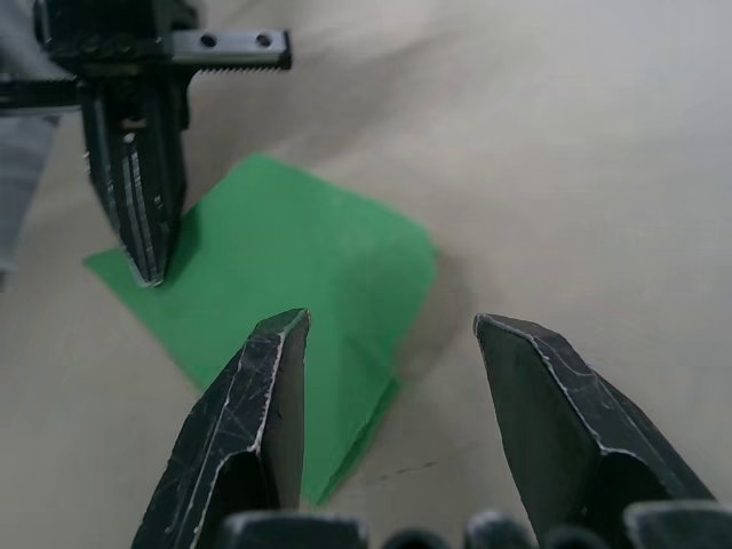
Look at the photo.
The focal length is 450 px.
distant one of the surface at (460, 34), the green sheet at (296, 263)	the surface at (460, 34)
proximity winner the surface at (378, 17) vs the surface at (296, 281)	the surface at (296, 281)
depth at the surface at (427, 244)	125 millimeters
the surface at (571, 402) camera depth	64 millimeters
the surface at (424, 371) depth estimate	110 millimeters
the surface at (79, 42) depth estimate	136 millimeters
